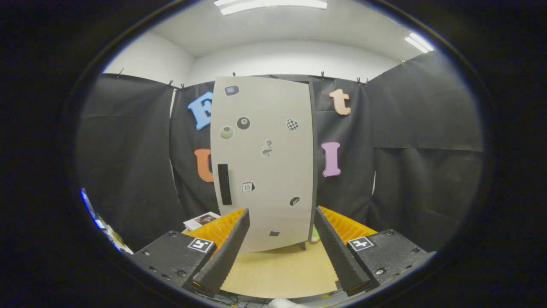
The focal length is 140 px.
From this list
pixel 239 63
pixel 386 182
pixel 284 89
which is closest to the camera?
pixel 284 89

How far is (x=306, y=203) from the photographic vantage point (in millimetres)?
531

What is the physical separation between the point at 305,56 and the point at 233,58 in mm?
830

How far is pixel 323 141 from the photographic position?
1.054 metres

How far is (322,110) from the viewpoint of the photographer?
3.463 feet

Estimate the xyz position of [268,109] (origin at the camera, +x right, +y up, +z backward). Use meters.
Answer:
(-0.031, 0.181, -0.449)

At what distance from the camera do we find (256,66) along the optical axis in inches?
43.68

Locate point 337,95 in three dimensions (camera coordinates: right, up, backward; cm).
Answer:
(54.2, 62.8, -104.9)

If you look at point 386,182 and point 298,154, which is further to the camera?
point 386,182

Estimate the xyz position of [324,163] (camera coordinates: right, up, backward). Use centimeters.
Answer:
(37.3, -6.9, -105.0)

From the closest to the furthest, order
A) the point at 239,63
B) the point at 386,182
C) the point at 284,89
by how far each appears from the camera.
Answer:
1. the point at 284,89
2. the point at 386,182
3. the point at 239,63

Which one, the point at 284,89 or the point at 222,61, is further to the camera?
the point at 222,61

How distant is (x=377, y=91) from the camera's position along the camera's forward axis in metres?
0.878

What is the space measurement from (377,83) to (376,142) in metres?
0.671

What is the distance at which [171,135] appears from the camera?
38.65 inches

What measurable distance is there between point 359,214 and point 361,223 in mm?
153

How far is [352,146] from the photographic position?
1062 millimetres

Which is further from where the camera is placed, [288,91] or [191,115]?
[191,115]

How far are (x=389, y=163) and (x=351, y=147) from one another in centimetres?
38.9

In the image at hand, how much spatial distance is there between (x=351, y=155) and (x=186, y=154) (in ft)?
4.666

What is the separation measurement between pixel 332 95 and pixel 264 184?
3.531 feet

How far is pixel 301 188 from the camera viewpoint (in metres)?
0.516

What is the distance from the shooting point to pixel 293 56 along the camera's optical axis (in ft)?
3.632
